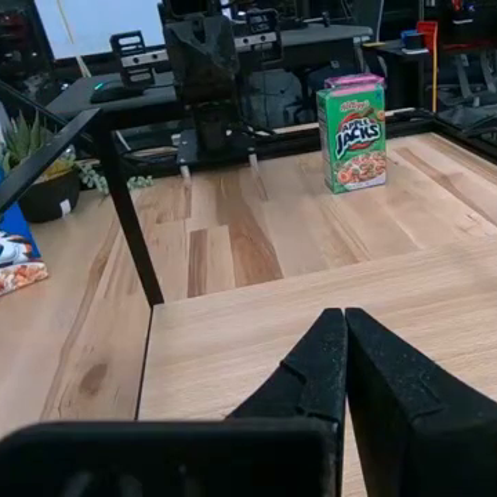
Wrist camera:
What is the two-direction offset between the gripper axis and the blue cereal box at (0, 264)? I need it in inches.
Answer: left 12.1 inches, down 4.3 inches
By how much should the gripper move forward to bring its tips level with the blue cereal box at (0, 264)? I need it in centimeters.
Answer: approximately 30.3 centimeters
